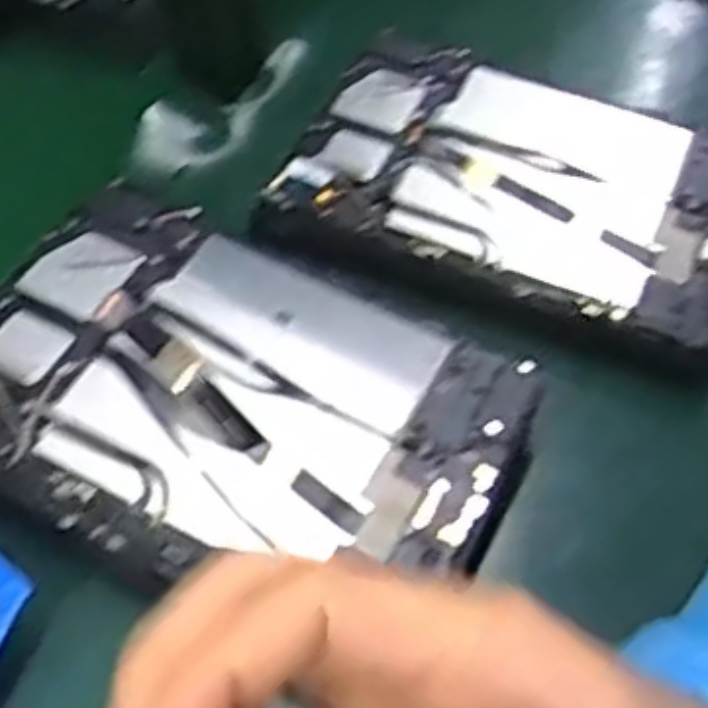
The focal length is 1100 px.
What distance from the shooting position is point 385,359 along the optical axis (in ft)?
1.614

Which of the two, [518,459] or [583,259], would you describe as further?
[583,259]

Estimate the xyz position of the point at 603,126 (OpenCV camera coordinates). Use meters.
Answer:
(0.135, -0.123, 0.580)

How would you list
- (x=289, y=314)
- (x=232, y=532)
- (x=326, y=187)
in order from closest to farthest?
(x=232, y=532) < (x=289, y=314) < (x=326, y=187)

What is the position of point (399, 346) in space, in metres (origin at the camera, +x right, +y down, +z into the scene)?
(0.021, -0.004, 0.494)

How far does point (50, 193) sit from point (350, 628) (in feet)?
1.530

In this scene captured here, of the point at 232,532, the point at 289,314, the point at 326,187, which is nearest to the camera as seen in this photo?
the point at 232,532

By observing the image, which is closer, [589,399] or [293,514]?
[293,514]

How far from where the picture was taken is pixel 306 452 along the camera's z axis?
46.8 cm

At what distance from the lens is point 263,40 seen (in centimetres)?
61.1

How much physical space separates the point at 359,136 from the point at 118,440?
0.714 feet

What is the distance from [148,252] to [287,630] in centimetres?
32.8

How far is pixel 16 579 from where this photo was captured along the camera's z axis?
455 mm

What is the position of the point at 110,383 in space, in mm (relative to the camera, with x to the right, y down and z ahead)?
(-104, 12, 481)

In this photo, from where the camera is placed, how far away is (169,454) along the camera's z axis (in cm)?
46.8

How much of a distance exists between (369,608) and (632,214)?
0.374 metres

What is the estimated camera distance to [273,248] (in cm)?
57.5

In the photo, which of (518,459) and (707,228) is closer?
(518,459)

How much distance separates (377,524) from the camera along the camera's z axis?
1.486 feet

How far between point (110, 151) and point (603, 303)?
11.60 inches

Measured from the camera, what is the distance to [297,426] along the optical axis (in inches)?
18.66

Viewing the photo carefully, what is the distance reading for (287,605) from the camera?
0.737ft
